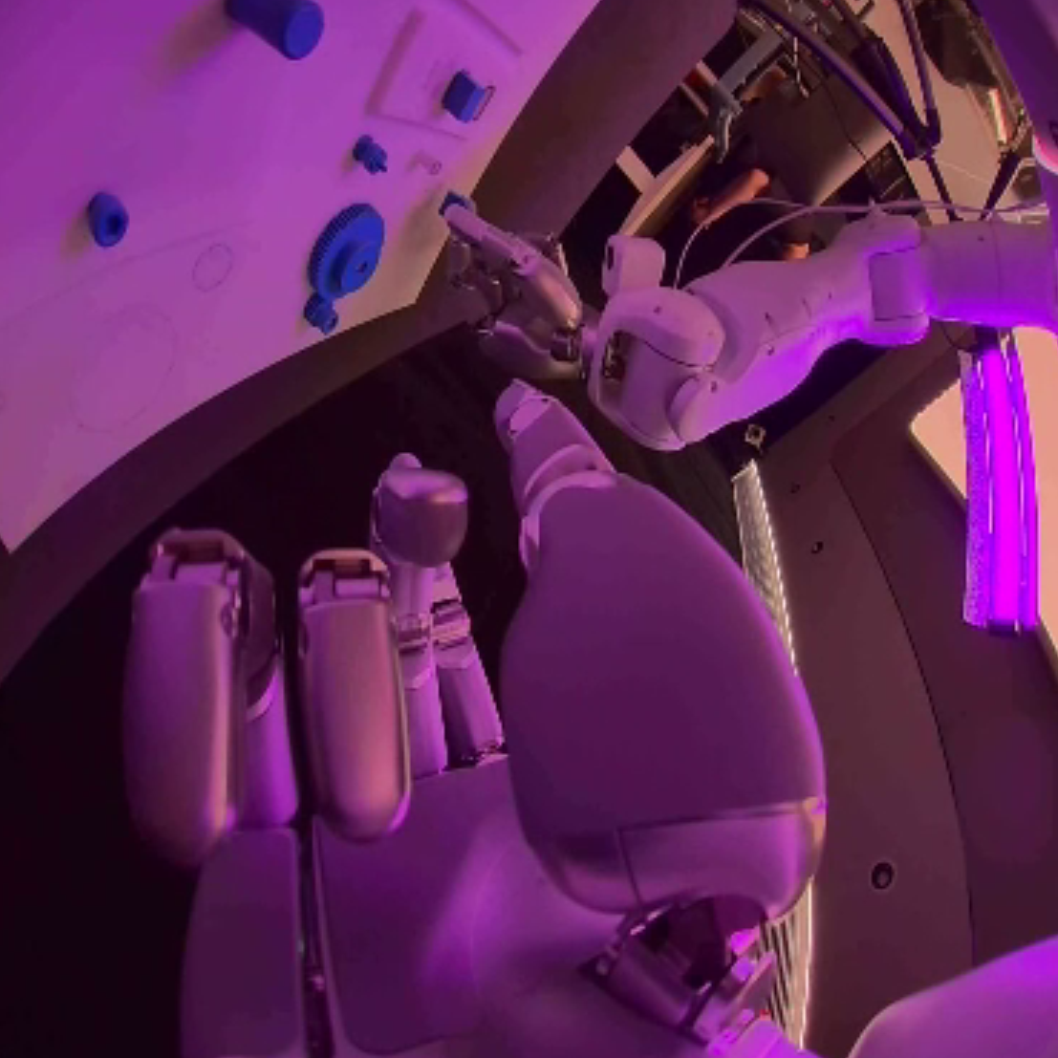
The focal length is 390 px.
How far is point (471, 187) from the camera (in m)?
0.298
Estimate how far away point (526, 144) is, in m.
0.306
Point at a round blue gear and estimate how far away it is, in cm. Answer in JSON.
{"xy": [348, 250], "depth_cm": 21.1}
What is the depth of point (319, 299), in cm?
23.4
